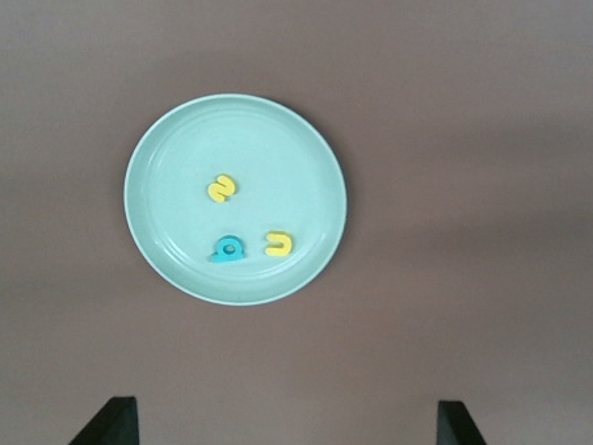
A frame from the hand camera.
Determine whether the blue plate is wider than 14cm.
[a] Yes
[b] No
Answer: a
